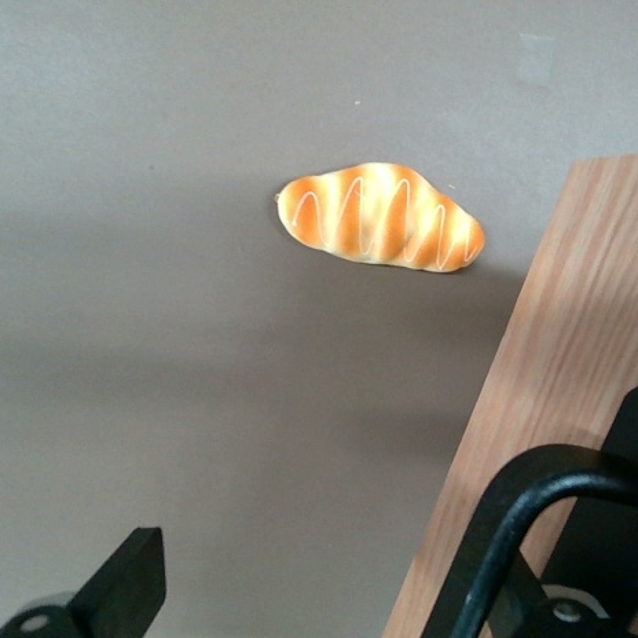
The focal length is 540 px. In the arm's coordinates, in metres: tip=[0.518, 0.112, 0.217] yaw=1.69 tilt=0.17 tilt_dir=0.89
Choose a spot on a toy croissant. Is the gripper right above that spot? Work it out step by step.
Toy croissant: pixel (380, 217)
Spot straight below the gripper: (300, 326)
Error right in the picture ≈ 0.049 m
Error up in the picture ≈ 0.075 m
Picture right, in the arm's axes = (cos(yaw), sin(yaw)) = (cos(1.69), sin(1.69)) = (-0.119, 0.993)
Picture up, in the arm's axes = (-sin(yaw), cos(yaw)) = (-0.993, -0.119)
Move = error right × picture right + error up × picture up = 0.049 × (-0.119, 0.993) + 0.075 × (-0.993, -0.119) = (-0.080, 0.040) m
Target = tip + move = (0.518, 0.112) + (-0.080, 0.040) = (0.438, 0.152) m
Length of the move = √((-0.080)² + 0.040²) = 0.089 m
Lined up (within 0.02 m)? 0.089 ≥ 0.02, so no
